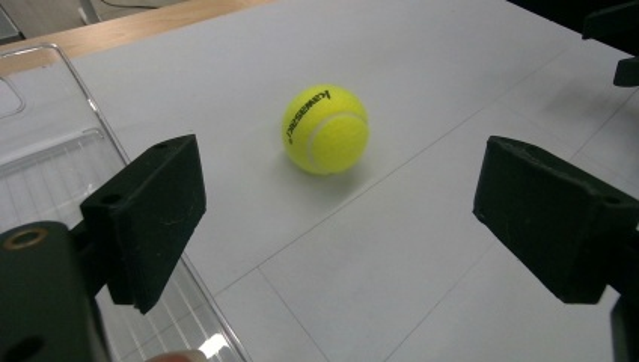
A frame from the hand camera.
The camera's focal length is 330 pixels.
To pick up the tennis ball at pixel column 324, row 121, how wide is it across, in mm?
62 mm
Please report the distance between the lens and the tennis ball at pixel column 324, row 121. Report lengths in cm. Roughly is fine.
22 cm
